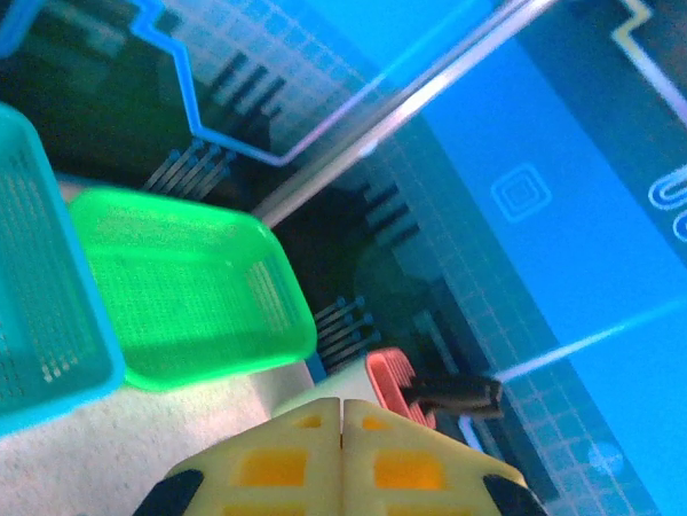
Check which of the spot at pixel [230, 245] and the spot at pixel [303, 15] is farther from the camera. Reply in plain English. It's the spot at pixel [230, 245].
Check which of the spot at pixel [508, 358] and the spot at pixel [308, 206] is farther from the camera. Reply in plain English. It's the spot at pixel [308, 206].
Check which of the spot at pixel [402, 364] and the spot at pixel [312, 455] is farther from the camera. Reply in plain English. It's the spot at pixel [402, 364].
Report the depth value at the spot at pixel [543, 351]. Measure in inches. Roughly is fine. Reply in plain English. Maybe 27 in.
What's the spatial distance between the spot at pixel [312, 455] and the spot at pixel [230, 245]? Measure in inches. Roughly is fine. Reply in plain English. It's about 29 in.
Quick check: how far is the spot at pixel [402, 364] from the spot at pixel [543, 351]? Measure in inches. Roughly is fine. Reply in plain English. Close to 8 in.
